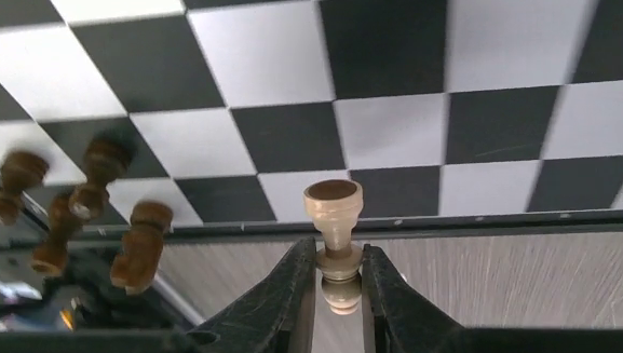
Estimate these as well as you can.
What's the distance between the point at (498, 126) and the point at (620, 92)?
[A] 1.8 cm
[B] 3.8 cm
[C] 2.6 cm
[D] 5.5 cm
=> B
Tell me which of the point at (620, 92) and the point at (457, 157) sits nearer to the lens.
[A] the point at (457, 157)
[B] the point at (620, 92)
=> B
How far from the point at (563, 203) is the point at (144, 69)?
[A] 16.5 cm
[B] 7.7 cm
[C] 35.2 cm
=> A
Need depth of the point at (306, 59) from the camera.
[A] 28.8 cm
[B] 14.0 cm
=> B
I want the one farther from the camera, the point at (563, 203) or the point at (498, 126).
[A] the point at (498, 126)
[B] the point at (563, 203)
=> B
Estimate how far from the lens the point at (52, 96) is.
[A] 46.1 cm
[B] 16.2 cm
[C] 27.3 cm
=> B
Find the depth of the point at (144, 69).
[A] 14.9 cm
[B] 29.7 cm
=> A
How much distance lies between the point at (52, 96) and the point at (457, 157), point to point?
[A] 29.1 cm
[B] 14.0 cm
[C] 20.2 cm
=> B
